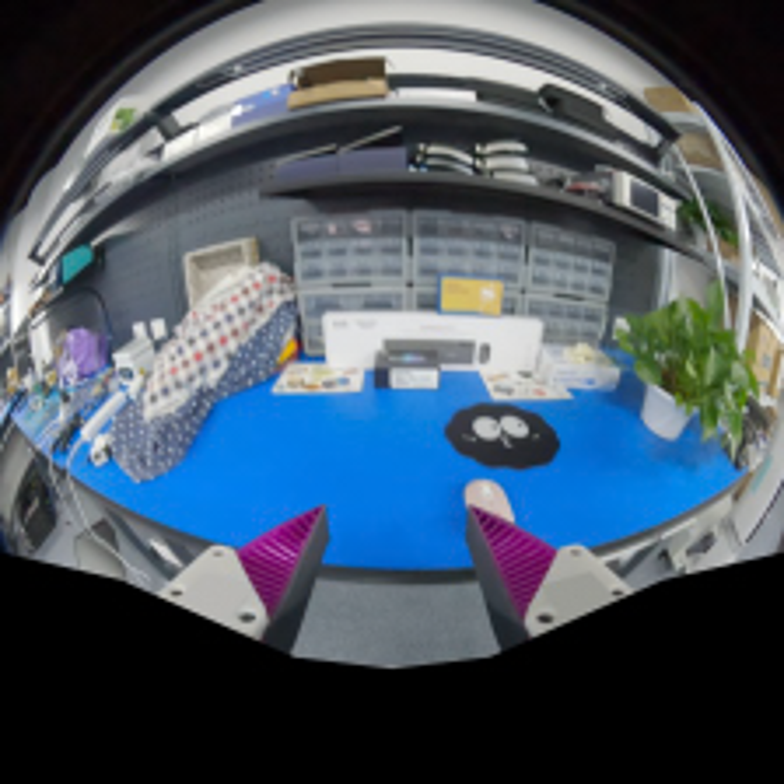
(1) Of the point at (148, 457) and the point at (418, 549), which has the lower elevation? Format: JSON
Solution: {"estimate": "point at (418, 549)"}
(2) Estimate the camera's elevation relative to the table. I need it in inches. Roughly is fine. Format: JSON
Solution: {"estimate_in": 14}
